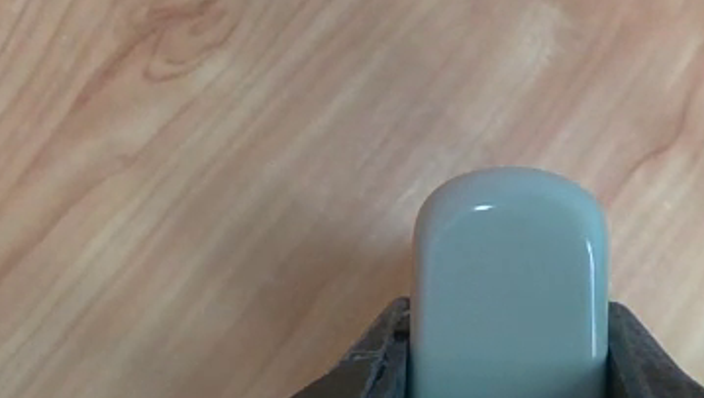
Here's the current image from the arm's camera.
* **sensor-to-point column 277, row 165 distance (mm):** 208
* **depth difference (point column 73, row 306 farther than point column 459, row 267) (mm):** 85
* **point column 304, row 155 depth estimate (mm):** 208
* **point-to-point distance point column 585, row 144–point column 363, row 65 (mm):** 60
